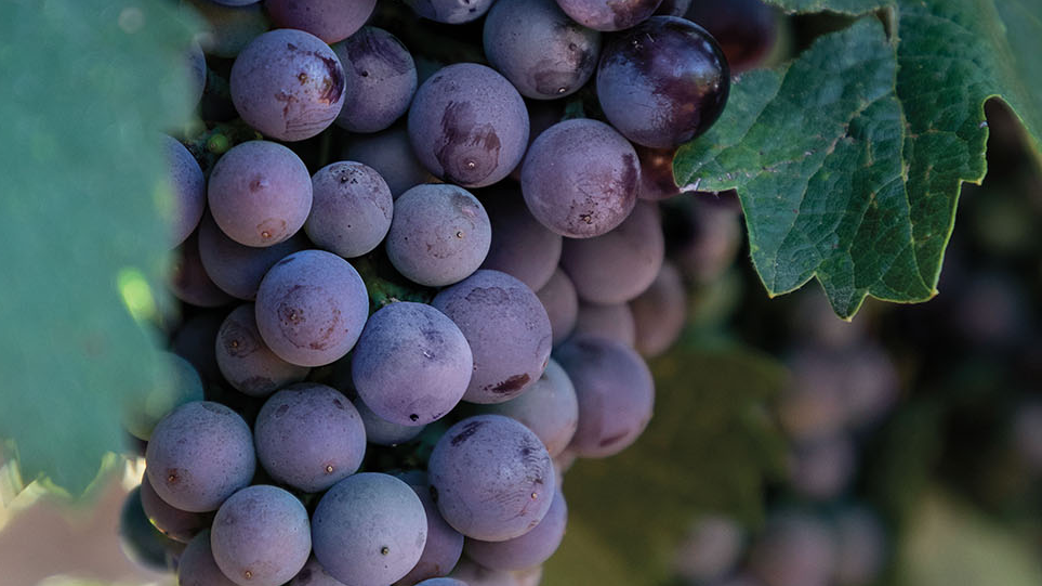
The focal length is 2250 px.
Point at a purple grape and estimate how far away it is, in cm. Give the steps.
Location: (499, 334)
Edge pixels: (479, 272), (514, 394)
Size in the image = √((514 − 479)² + (394 − 272)²) = 127 px
True size ≈ 1.5 cm
Depth = focal length × true size ÷ size in the image = 2250 × 1.5 ÷ 127 = 26.6 cm
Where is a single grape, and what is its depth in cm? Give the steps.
Location: (662, 82)
Edge pixels: (599, 104), (725, 61)
Size in the image = √((725 − 599)² + (104 − 61)²) = 133 px
True size ≈ 1.6 cm
Depth = focal length × true size ÷ size in the image = 2250 × 1.6 ÷ 133 = 27.1 cm
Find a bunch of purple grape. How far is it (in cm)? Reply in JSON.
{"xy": [395, 313], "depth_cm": 25.9}
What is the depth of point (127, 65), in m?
0.217
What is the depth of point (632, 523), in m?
0.415
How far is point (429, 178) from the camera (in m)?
0.273
